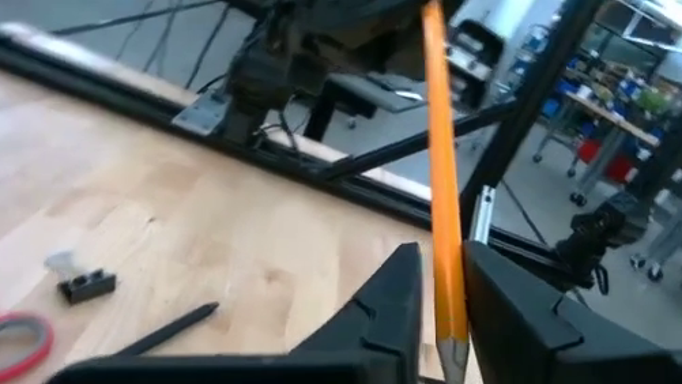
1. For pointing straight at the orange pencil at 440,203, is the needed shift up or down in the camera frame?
Move up in the image.
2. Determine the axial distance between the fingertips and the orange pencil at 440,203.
Roughly 0.8cm ahead of the tips.
